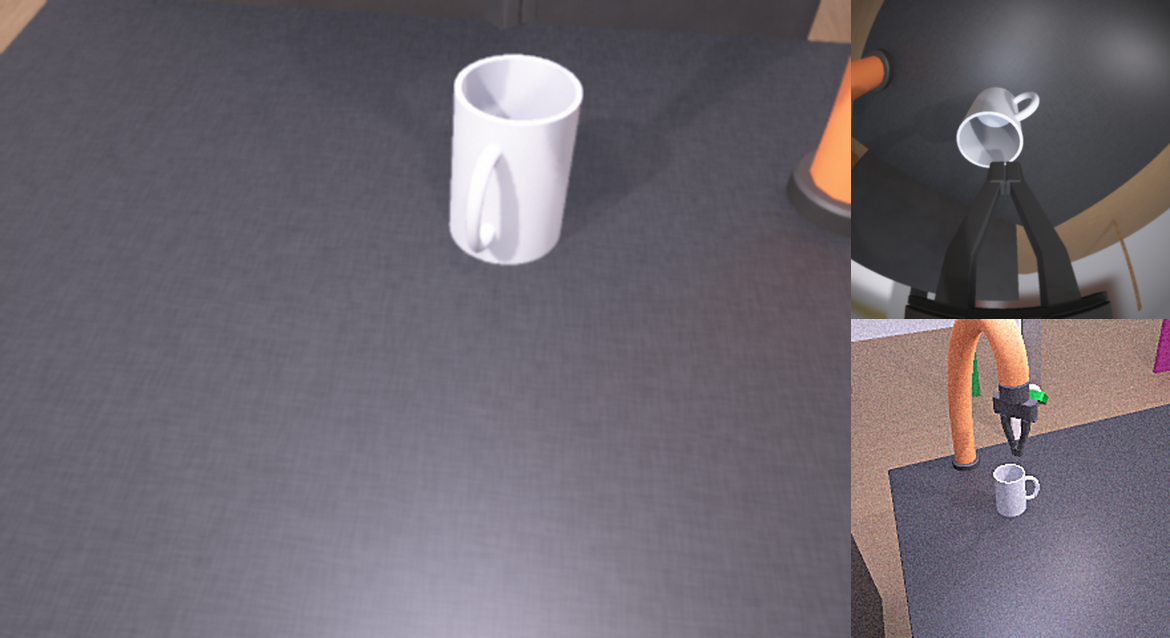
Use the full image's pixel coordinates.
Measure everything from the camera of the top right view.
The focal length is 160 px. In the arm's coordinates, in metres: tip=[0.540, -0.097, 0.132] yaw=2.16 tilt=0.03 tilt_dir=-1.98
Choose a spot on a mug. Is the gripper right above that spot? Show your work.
Mug: at (992, 129)
Going straight down, the gripper lands at: (1006, 103)
Offset right in the picture: about -0.025 m
Offset up in the picture: about -0.048 m
Picture right, in the arm's axes = (cos(yaw), sin(yaw)) = (cos(2.16), sin(2.16)) = (-0.556, 0.831)
Picture up, in the arm's axes = (-sin(yaw), cos(yaw)) = (-0.831, -0.556)
Move = offset right * picture right + offset up * picture up = -0.025 * (-0.556, 0.831) + (-0.048) * (-0.831, -0.556) = (0.054, 0.006) m
Target = tip + move = (0.540, -0.097) + (0.054, 0.006) = (0.594, -0.091) m
Distance to move = sqrt(0.054^2 + 0.006^2) = 0.054 m
Lined up (within 0.02 m)? 0.054 >= 0.02, so no
